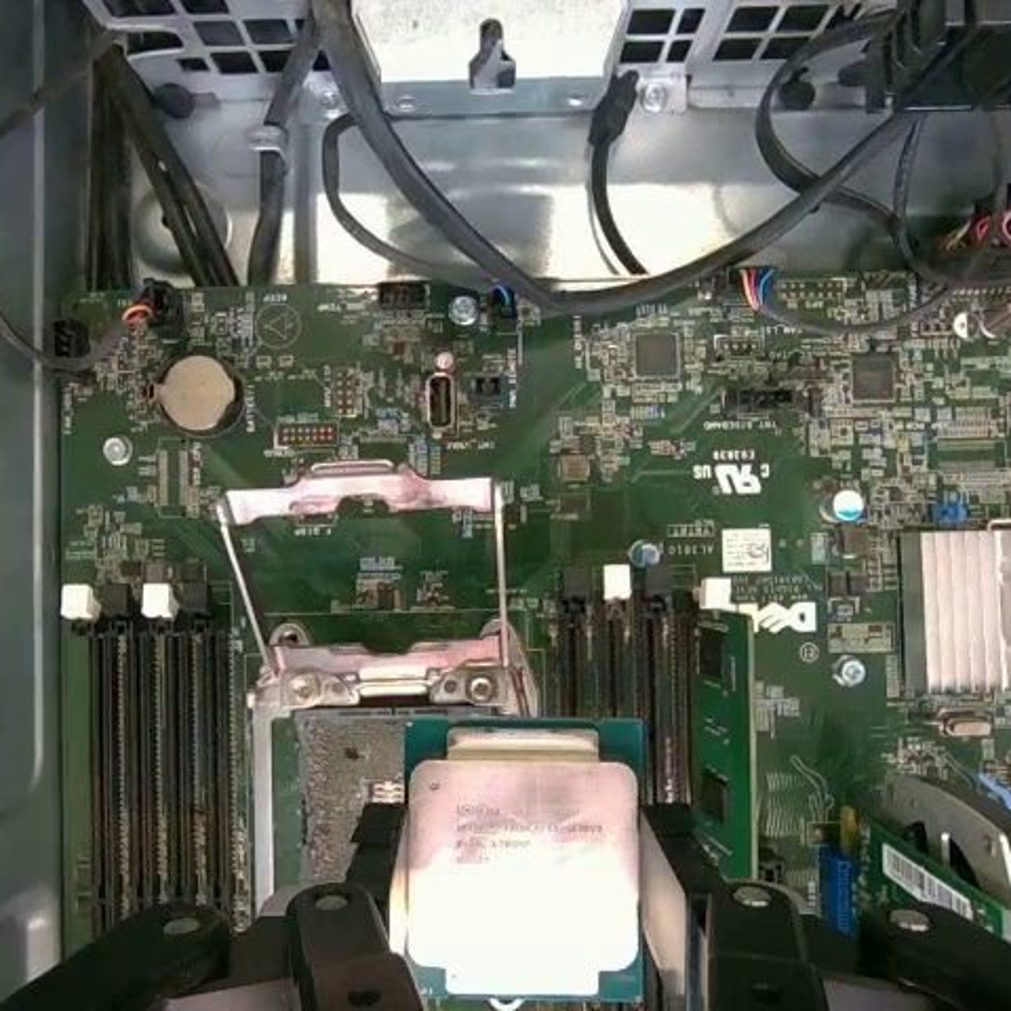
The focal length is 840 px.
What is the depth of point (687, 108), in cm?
24.3
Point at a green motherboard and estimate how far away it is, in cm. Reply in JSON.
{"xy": [677, 447], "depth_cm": 22.4}
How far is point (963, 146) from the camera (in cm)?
23.1
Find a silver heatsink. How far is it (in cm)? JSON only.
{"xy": [999, 601], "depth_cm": 21.1}
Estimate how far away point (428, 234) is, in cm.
24.1
